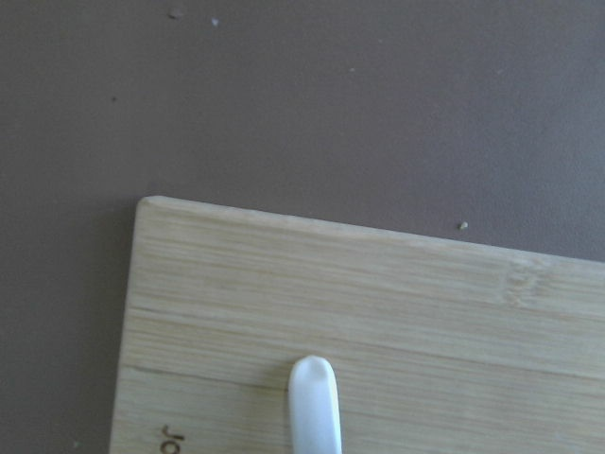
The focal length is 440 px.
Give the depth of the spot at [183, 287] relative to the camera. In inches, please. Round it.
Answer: Approx. 6 in
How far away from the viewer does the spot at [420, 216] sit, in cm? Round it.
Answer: Approx. 17 cm
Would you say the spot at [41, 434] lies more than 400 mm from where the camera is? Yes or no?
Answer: No
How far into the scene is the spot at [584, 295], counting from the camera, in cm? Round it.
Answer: Approx. 16 cm
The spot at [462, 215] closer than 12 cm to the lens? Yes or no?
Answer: No
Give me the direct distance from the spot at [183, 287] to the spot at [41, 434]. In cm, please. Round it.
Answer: Approx. 10 cm
